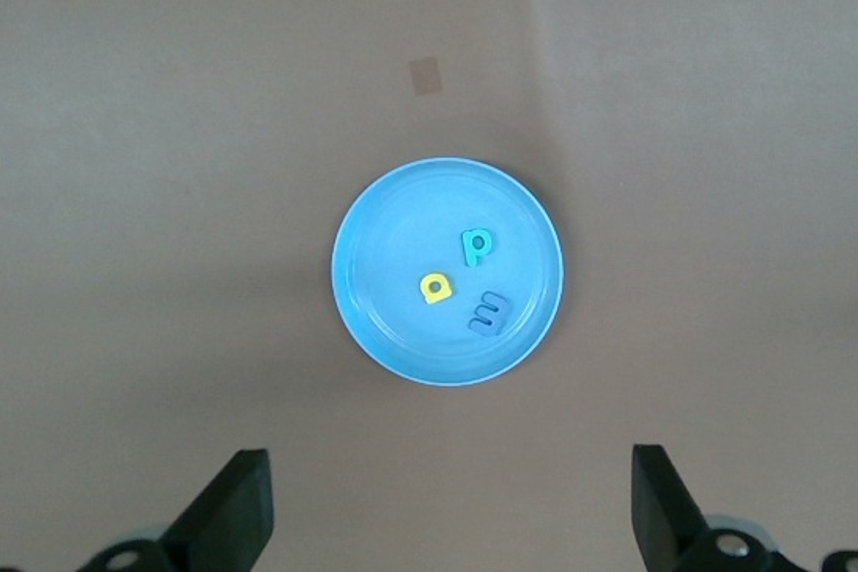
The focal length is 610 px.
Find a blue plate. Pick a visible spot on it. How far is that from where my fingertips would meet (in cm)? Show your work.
Where the fingertips would meet: at (454, 458), depth ≈ 16.4 cm
Blue plate: at (447, 271), depth ≈ 54.0 cm
Ahead = object depth - fingertip depth = 54.0 - 16.4 = 37.6 cm
Right of the fingertips ≈ -2.9 cm
Down from the fingertips ≈ -2.3 cm
Straight-line distance = sqrt(ahead^2 + right^2 + down^2) = sqrt(37.6^2 + (-2.9)^2 + (-2.3)^2) = 37.8 cm
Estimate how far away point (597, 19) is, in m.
0.517
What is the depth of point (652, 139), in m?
0.529
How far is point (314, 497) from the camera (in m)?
0.573
